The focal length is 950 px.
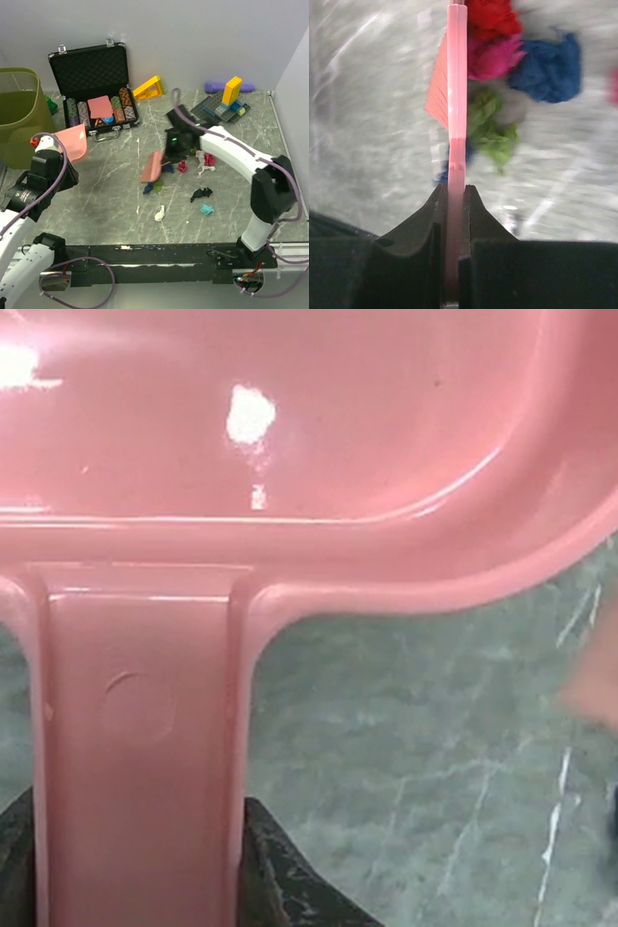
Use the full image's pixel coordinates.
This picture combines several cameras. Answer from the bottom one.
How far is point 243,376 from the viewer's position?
0.462 feet

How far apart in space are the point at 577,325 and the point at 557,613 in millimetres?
243

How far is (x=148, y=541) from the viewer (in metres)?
0.136

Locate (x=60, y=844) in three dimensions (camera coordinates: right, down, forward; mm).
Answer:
(-30, 27, 110)

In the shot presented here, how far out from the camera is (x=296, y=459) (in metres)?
0.141

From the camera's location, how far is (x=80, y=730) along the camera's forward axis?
0.109 meters

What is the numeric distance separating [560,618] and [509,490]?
0.246 m

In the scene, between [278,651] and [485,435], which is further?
[278,651]

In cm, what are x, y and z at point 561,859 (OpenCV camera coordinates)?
(9.5, 9.2, 36.8)

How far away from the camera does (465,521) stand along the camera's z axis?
0.441 feet

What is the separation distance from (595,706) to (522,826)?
5.5 centimetres

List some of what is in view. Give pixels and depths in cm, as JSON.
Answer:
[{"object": "pan", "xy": [117, 342], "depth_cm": 13.7}]

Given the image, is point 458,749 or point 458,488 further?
point 458,749

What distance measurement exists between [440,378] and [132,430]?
4.5 cm

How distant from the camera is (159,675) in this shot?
111mm

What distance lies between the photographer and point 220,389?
0.141 metres

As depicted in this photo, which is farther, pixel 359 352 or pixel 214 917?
pixel 359 352

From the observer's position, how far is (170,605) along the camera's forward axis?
4.40 inches
